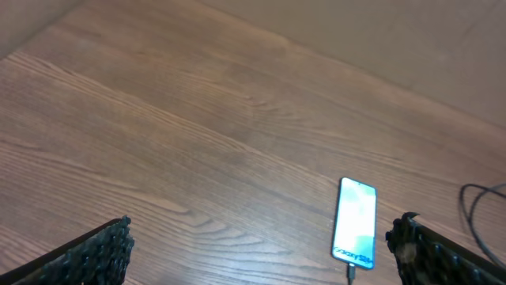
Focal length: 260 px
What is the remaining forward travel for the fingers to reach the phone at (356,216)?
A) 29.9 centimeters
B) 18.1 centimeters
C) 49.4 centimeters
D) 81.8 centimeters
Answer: A)
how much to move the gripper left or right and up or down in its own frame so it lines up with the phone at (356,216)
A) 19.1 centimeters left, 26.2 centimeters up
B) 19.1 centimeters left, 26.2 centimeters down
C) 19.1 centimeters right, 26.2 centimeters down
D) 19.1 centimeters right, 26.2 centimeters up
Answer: C)
